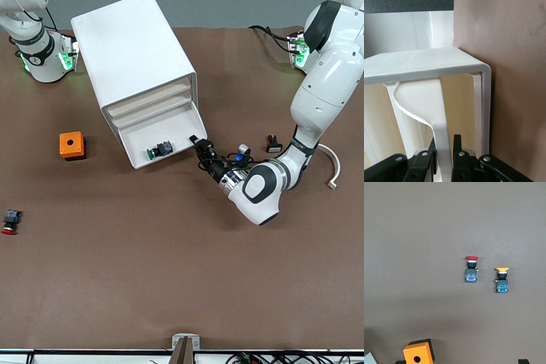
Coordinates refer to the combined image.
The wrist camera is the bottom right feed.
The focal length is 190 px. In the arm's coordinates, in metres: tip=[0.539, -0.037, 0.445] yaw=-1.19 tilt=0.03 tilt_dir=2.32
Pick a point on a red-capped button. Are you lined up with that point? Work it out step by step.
Red-capped button: pixel (471, 269)
Going straight down, the gripper lands at: (474, 295)
Gap right in the image ≈ -0.006 m
Gap up in the image ≈ 0.083 m
Image right, in the arm's axes = (cos(yaw), sin(yaw)) = (cos(-1.19), sin(-1.19)) = (0.372, -0.928)
Image up, in the arm's axes = (-sin(yaw), cos(yaw)) = (0.928, 0.372)
Move = gap right * image right + gap up * image up = -0.006 * (0.372, -0.928) + 0.083 * (0.928, 0.372) = (0.075, 0.036) m
New position = tip + move = (0.539, -0.037) + (0.075, 0.036) = (0.614, -0.001) m
Length of the move = sqrt(0.075^2 + 0.036^2) = 0.083 m
Lined up (within 0.02 m)? 0.083 >= 0.02, so no
